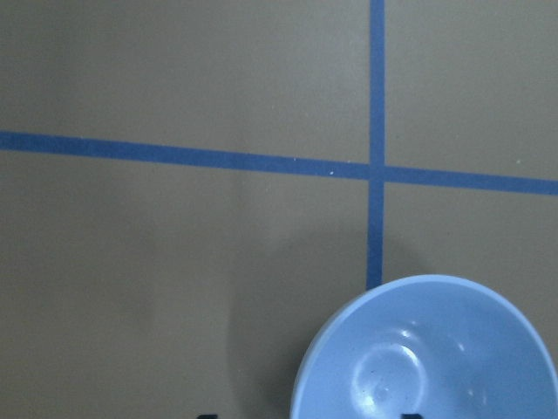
Prompt: camera to the spot at pixel 159,57 distance pls
Response: 23.3 cm

Prompt: camera to the spot at pixel 400,45 distance pls
Response: 26.0 cm

Prompt: camera to the spot at pixel 506,403 distance pls
Response: 20.8 cm

Prompt: camera to the spot at pixel 513,291 distance pls
Response: 25.5 cm

Prompt: camera to the spot at pixel 52,223 distance pls
Response: 21.5 cm

Prompt: camera to the spot at pixel 535,341 distance pls
Response: 19.8 cm

Prompt: I want to know how far the spot at pixel 197,81 is from the camera.
Response: 23.5 cm

Prompt: If I drew a straight line from the spot at pixel 197,81 to the spot at pixel 535,341, how long would it be?
Response: 22.5 cm

